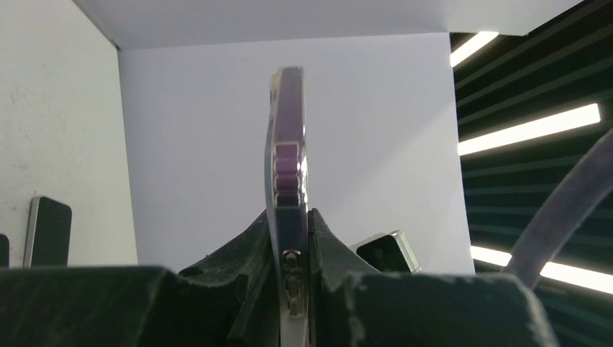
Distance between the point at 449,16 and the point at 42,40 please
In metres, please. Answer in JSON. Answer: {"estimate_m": 0.890}
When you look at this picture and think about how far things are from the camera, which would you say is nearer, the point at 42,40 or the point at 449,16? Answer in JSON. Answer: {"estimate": "point at 42,40"}
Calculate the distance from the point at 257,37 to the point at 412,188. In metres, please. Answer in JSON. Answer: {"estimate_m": 0.595}
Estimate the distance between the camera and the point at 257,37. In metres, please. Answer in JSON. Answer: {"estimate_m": 0.833}
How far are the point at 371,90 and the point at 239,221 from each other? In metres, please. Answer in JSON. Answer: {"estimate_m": 0.517}
